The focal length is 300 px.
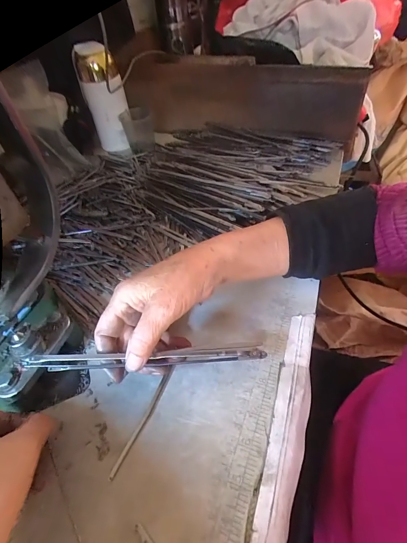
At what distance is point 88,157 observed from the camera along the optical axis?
0.52m

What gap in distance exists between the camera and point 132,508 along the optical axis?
0.21 metres

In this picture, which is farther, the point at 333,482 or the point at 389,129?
the point at 389,129

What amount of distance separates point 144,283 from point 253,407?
135 mm

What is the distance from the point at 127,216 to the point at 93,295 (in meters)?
0.13

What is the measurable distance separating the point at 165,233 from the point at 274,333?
190mm

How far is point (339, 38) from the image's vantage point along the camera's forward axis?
0.56 m

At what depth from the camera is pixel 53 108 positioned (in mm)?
484

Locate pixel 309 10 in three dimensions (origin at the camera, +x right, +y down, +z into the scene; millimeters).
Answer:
(198, -487, 557)

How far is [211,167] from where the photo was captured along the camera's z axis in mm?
450

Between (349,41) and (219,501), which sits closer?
(219,501)

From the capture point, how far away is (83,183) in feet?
1.50

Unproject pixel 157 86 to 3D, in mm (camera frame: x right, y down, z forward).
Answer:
(-84, -335, 539)

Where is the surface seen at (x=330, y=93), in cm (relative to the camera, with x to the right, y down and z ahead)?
(21.0, -29.4, 49.4)

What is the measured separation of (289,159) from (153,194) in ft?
0.71

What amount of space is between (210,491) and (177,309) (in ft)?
0.43

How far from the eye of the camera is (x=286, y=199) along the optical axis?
38.6cm

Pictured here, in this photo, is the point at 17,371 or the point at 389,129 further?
the point at 389,129

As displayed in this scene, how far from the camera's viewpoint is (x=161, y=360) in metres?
0.24

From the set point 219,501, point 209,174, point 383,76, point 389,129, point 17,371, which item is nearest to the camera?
point 219,501

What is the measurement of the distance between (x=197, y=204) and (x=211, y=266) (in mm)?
173

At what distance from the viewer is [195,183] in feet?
1.37

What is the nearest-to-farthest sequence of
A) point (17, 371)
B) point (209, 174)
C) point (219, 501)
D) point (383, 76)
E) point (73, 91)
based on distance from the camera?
point (219, 501) → point (17, 371) → point (209, 174) → point (73, 91) → point (383, 76)
